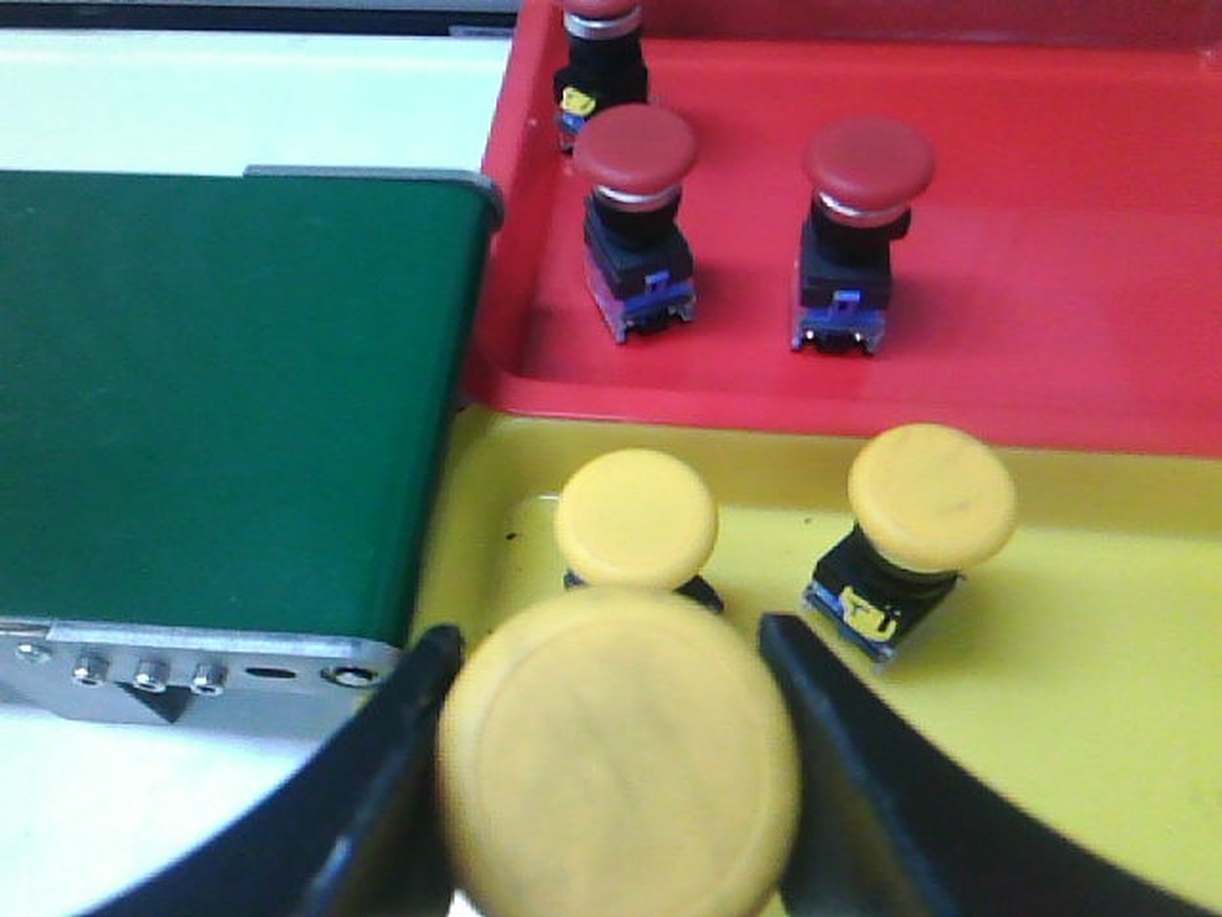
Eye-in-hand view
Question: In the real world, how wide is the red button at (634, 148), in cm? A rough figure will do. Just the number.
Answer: 4

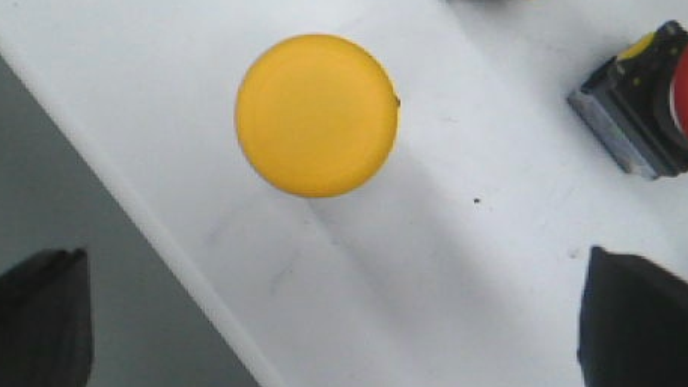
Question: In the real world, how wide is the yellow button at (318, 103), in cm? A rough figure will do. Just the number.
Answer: 4

